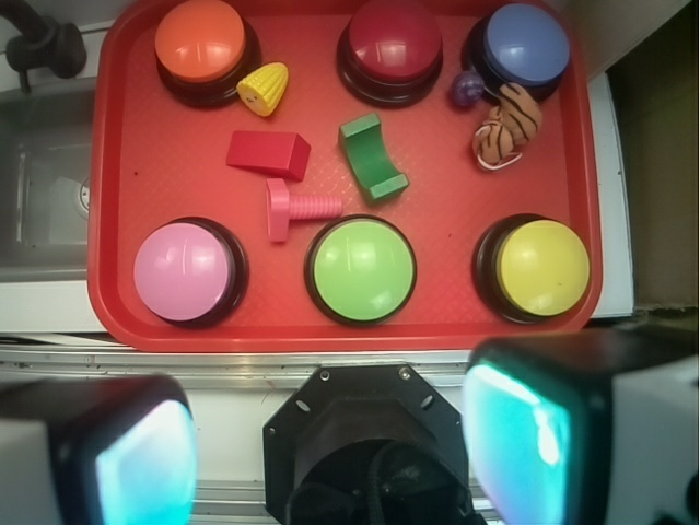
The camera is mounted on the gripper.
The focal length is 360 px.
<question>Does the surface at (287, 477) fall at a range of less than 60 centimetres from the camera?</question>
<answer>yes</answer>
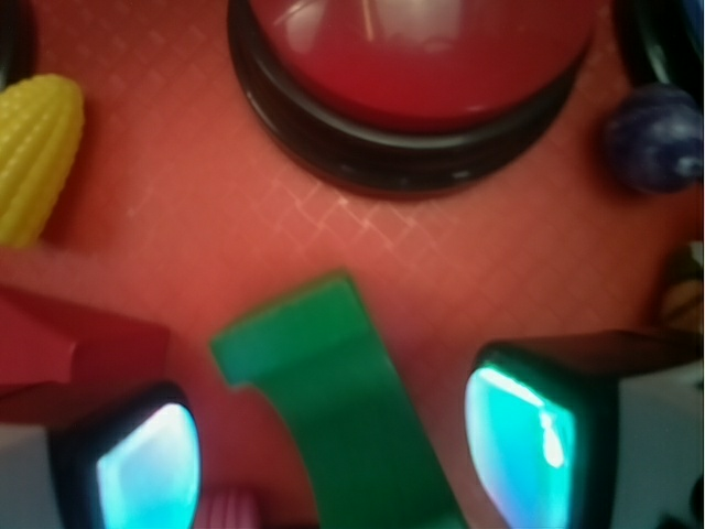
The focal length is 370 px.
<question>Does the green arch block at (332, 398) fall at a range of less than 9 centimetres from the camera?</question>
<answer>yes</answer>
